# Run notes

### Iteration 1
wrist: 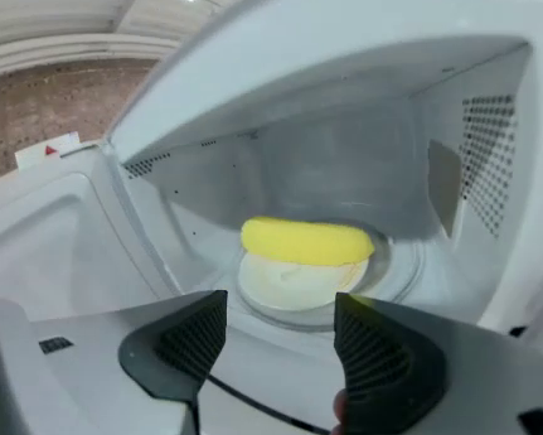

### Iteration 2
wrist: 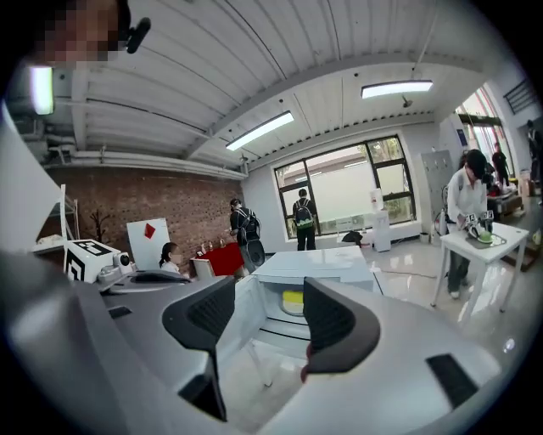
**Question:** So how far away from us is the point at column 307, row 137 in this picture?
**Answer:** 284.1cm

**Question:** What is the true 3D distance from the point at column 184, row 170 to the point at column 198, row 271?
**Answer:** 209.8cm

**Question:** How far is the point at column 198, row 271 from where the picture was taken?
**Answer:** 221.9cm

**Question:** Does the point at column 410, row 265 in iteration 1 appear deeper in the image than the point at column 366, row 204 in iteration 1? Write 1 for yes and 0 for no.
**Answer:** 0

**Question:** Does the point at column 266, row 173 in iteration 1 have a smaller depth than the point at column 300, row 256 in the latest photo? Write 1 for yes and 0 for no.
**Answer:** 1

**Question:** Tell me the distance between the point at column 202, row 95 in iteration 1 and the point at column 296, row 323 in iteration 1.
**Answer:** 19.9cm

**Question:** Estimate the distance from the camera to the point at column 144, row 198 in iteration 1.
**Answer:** 19.4cm

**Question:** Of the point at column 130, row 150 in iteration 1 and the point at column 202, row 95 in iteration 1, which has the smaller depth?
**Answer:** The point at column 202, row 95 in iteration 1

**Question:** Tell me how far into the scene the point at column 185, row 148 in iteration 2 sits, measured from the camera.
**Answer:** 214.7cm

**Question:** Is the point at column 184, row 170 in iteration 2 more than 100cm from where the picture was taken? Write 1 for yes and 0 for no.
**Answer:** 1

